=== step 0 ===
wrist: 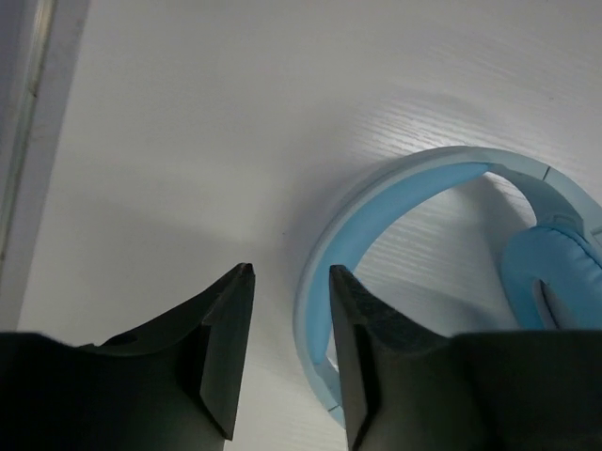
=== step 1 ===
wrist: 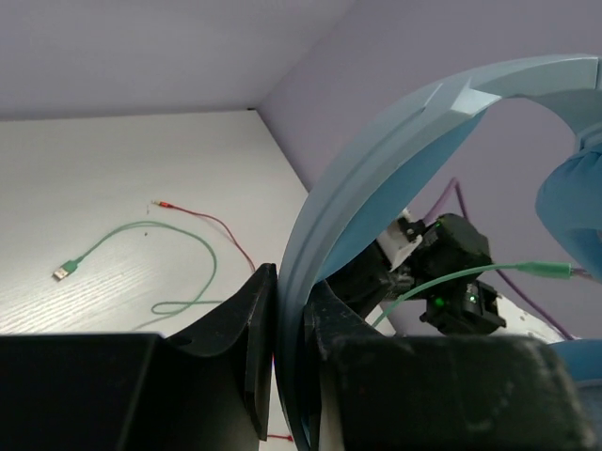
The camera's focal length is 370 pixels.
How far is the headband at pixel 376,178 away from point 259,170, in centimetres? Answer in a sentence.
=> The distance from the headband at pixel 376,178 to point 259,170 is 79.6 centimeters.
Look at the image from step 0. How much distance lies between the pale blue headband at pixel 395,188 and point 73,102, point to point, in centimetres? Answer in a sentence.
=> Going straight from the pale blue headband at pixel 395,188 to point 73,102 covers 20.6 centimeters.
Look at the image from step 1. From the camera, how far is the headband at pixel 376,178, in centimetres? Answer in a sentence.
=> The image puts the headband at pixel 376,178 at a depth of 9.5 centimeters.
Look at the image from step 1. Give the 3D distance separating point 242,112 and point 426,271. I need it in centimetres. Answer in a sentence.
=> Point 242,112 and point 426,271 are 68.6 centimeters apart.
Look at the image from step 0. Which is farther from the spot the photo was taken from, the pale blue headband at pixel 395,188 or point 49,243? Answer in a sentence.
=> Of the pale blue headband at pixel 395,188 and point 49,243, the more distant from the viewpoint is point 49,243.
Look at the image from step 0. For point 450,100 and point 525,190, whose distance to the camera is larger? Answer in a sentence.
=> Of point 450,100 and point 525,190, the one with the larger depth is point 450,100.
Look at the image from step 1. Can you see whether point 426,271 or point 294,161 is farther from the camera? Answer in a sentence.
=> Comparing point 426,271 with point 294,161, the object at greater depth is point 294,161.
